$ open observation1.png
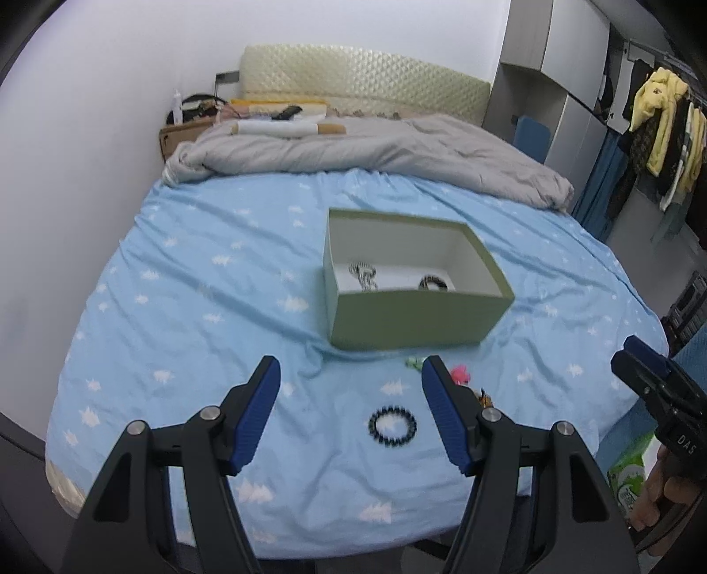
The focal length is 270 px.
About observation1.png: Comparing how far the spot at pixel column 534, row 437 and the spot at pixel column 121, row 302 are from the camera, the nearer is the spot at pixel column 534, row 437.
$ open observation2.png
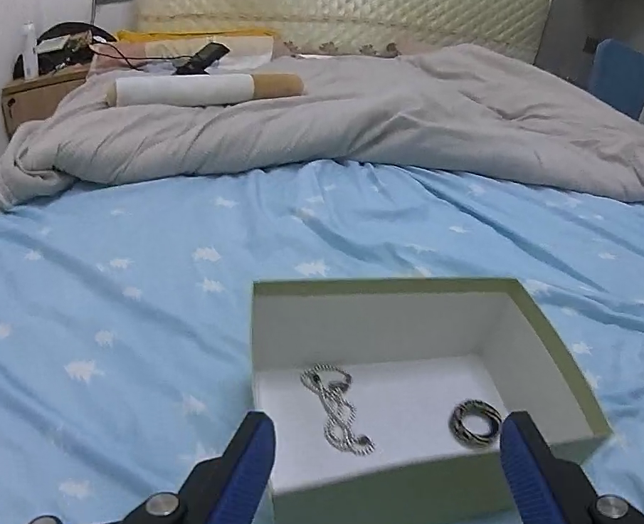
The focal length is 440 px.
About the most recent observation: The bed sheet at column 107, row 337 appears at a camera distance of 0.414 meters.
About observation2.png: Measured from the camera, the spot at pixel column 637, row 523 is 0.054 meters away.
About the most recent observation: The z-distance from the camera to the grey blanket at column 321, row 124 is 0.730 meters.
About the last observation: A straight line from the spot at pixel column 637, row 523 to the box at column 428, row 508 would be 0.234 meters long.
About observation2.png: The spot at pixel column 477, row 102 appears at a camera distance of 1.072 meters.
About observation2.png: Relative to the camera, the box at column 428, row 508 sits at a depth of 0.255 meters.
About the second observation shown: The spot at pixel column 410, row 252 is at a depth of 0.553 meters.
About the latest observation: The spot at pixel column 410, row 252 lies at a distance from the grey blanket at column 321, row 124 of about 0.310 meters.
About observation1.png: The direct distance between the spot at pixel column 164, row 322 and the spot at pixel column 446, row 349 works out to 0.419 meters.
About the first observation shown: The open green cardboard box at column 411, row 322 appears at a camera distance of 0.322 meters.
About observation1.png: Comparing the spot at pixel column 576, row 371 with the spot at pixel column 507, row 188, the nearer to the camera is the spot at pixel column 576, row 371.
